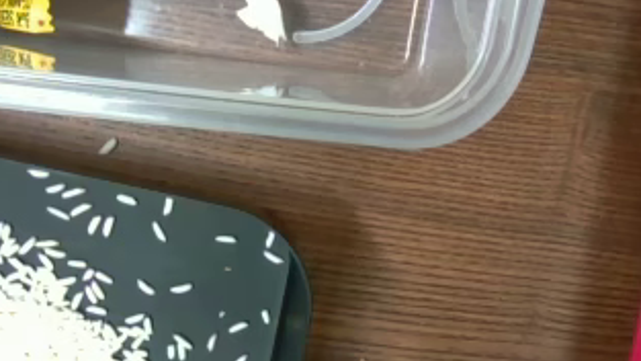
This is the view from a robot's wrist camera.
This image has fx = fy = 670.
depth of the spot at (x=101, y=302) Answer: It's about 22.1 cm away.
